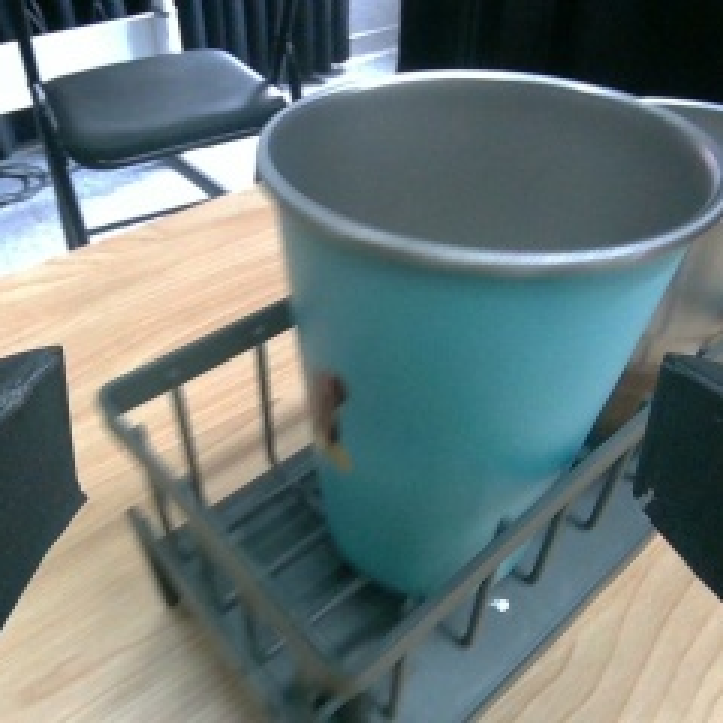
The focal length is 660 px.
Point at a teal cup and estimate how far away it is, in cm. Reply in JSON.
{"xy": [495, 200], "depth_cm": 16.5}
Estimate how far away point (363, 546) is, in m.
0.168
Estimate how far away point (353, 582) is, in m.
0.178
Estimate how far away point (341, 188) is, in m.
0.157
